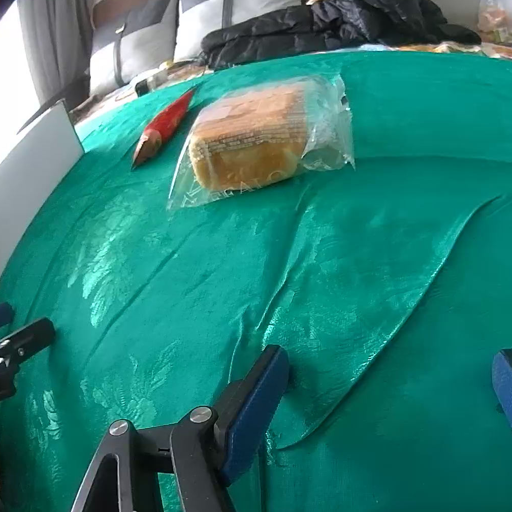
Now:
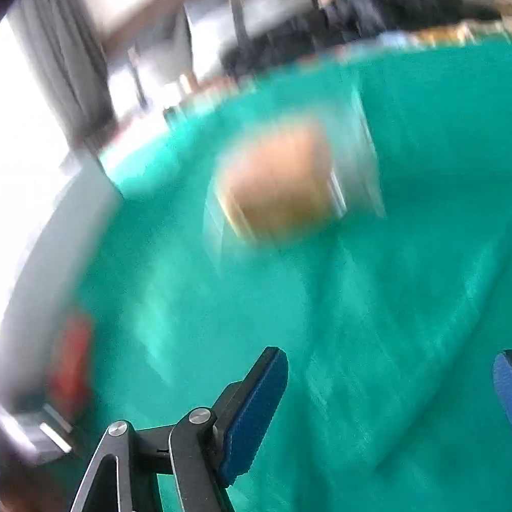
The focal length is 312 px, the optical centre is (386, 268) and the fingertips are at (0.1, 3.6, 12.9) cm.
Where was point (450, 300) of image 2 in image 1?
[419, 265]
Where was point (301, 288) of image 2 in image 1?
[263, 246]
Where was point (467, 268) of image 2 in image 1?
[436, 235]
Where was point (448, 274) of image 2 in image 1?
[418, 240]
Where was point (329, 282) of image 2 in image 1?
[292, 241]
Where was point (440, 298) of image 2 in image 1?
[410, 263]
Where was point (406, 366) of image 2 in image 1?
[370, 324]
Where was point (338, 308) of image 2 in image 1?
[299, 267]
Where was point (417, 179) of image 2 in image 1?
[390, 155]
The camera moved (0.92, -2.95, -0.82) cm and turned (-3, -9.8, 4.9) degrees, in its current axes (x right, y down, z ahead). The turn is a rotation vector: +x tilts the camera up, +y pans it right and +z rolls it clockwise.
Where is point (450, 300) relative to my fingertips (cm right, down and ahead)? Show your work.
In image 1: (419, 265)
Lens distortion: small
Corrected for the turn = (419, 265) rotated by (3, 9.8, -4.9) degrees = (473, 243)
Disparity in y = 243 − 300 = -57 px
Pixels from centre = 243 − 268 = -25 px
Depth = (focal length × move down − pixels from centre × move ahead) / disparity = (312 × (-2.95) − (-25) × (-0.82)) / (-57) = (-920.4 − 20.5) / (-57) = -940.9 / (-57) = 16.5 cm
Right of the camera = (x − centre x) × depth / focal length = (450 − 386) × 16.5 / 312 = 3.4 cm
Down from the camera = (y − centre y) × depth / focal length = (300 − 268) × 16.5 / 312 = 1.7 cm
From the fingertips = (right, down, depth) − fingertips = (3.4, 1.7, 16.5) − (0.1, 3.6, 12.9) = (3.3, -1.9, 3.6) cm
Would closing now pinch that exact spot? no
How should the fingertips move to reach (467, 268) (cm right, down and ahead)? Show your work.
In image 1: (436, 235)
Lens distortion: small
Corrected for the turn = (436, 235) rotated by (3, 9.8, -4.9) degrees = (489, 210)
Disparity in y = 210 − 268 = -58 px
Pixels from centre = 210 − 268 = -58 px
Depth = (focal length × move down − pixels from centre × move ahead) / disparity = (312 × (-2.95) − (-58) × (-0.82)) / (-58) = (-920.4 − 47.56) / (-58) = -967.96 / (-58) = 16.7 cm
Right of the camera = (x − centre x) × depth / focal length = (467 − 386) × 16.7 / 312 = 4.3 cm
Down from the camera = (y − centre y) × depth / focal length = (268 − 268) × 16.7 / 312 = 0.0 cm
From the fingertips = (right, down, depth) − fingertips = (4.3, 0.0, 16.7) − (0.1, 3.6, 12.9) = (4.2, -3.6, 3.8) cm
Would closing now pinch that exact spot? no
